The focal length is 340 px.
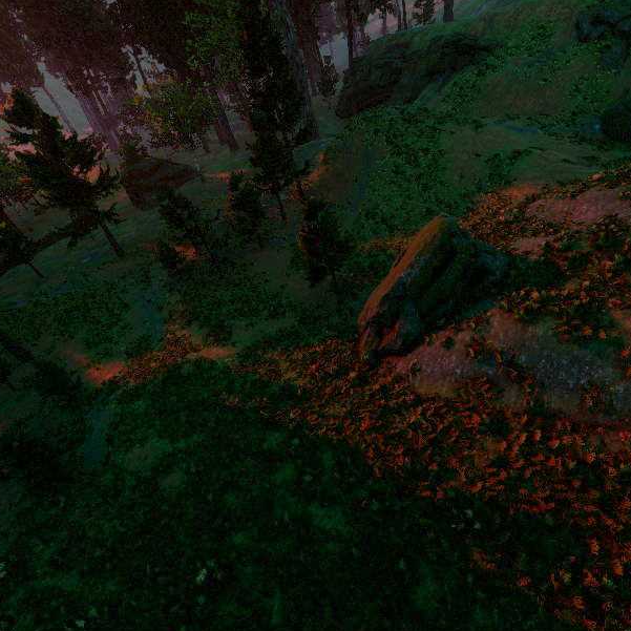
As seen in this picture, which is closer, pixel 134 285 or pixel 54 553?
pixel 54 553

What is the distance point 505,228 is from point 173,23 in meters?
50.6

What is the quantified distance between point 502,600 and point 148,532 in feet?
33.0

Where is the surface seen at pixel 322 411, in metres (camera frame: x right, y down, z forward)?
(0.26, 3.38, 11.86)

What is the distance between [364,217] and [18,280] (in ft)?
112

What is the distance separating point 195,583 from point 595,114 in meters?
34.2

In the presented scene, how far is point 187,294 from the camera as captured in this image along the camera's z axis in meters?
25.4

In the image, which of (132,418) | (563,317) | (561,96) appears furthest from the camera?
(561,96)

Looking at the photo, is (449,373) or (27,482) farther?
(27,482)

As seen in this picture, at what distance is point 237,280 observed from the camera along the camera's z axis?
24937mm

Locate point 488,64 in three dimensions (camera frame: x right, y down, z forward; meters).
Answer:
(14.70, -21.27, 28.45)

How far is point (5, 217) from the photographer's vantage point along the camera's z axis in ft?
144

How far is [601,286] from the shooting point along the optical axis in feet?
31.6

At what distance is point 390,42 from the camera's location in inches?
1697

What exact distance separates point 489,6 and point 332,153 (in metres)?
46.6

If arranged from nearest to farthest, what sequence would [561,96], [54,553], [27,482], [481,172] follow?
[54,553] < [27,482] < [481,172] < [561,96]

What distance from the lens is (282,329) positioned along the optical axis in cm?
1931

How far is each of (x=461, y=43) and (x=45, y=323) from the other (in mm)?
43080

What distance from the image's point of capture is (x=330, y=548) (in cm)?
854

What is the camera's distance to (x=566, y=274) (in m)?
10.8

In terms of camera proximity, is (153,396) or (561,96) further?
(561,96)

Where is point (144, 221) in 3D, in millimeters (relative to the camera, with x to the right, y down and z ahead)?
(-19878, -10959, 39309)

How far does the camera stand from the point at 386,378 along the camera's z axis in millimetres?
12312
